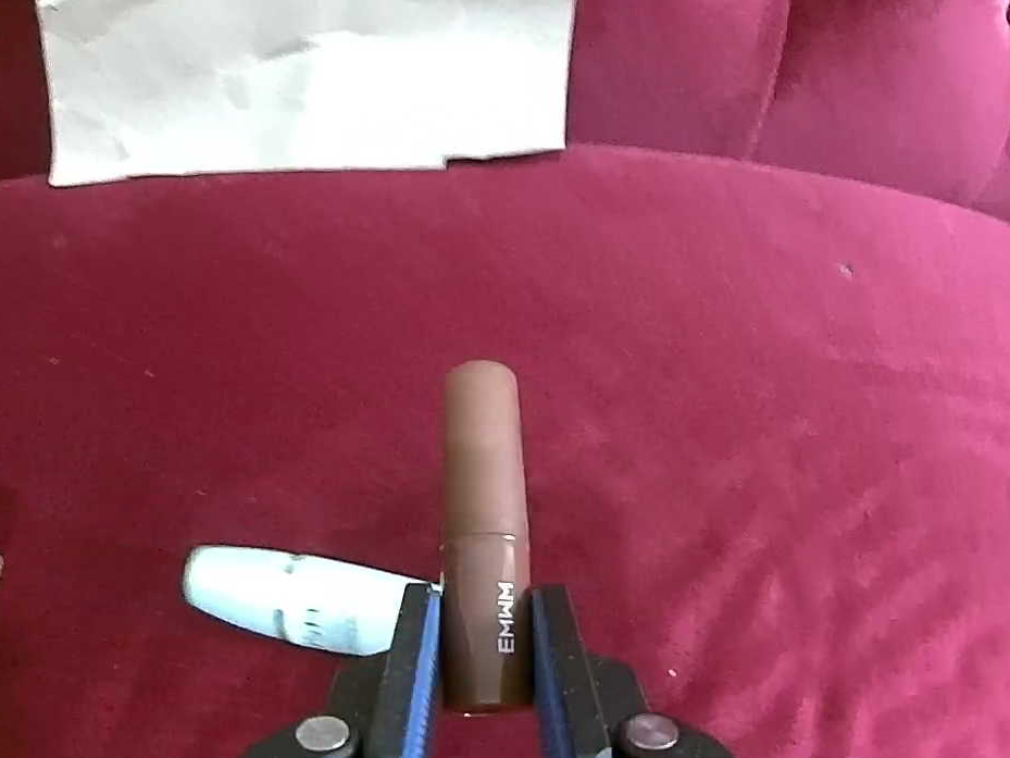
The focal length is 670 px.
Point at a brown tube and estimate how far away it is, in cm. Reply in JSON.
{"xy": [488, 646], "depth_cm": 11.3}
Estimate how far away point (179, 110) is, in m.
0.32
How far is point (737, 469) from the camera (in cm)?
22.9
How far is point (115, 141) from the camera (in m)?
0.32
